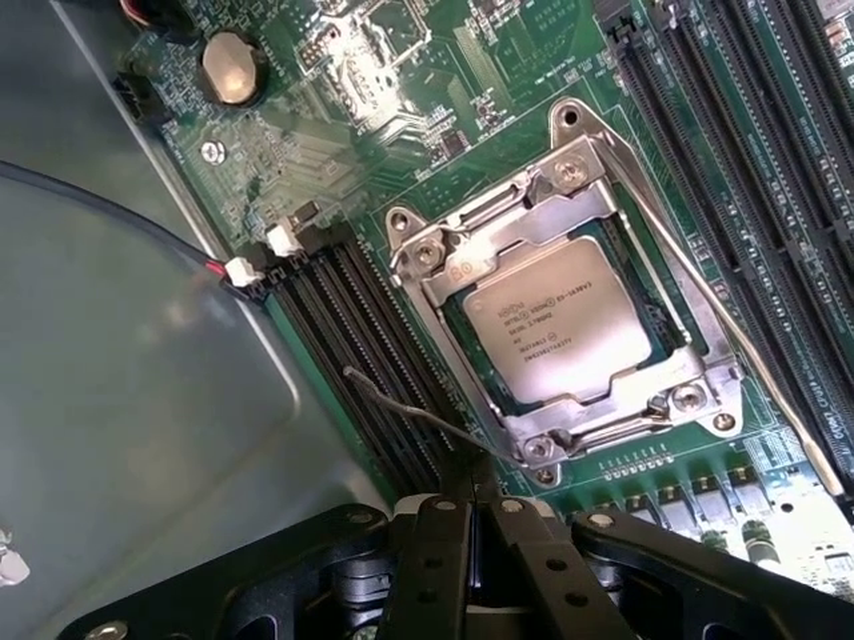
Input: Estimate the cpu's real width, not how big it looks in the image. [cm]
Output: 4.3 cm
Input: Guess how far the coin battery is from the lens. [cm]
Output: 16.0 cm
Input: what is distance of the cpu to the camera
[cm]
Output: 14.7 cm
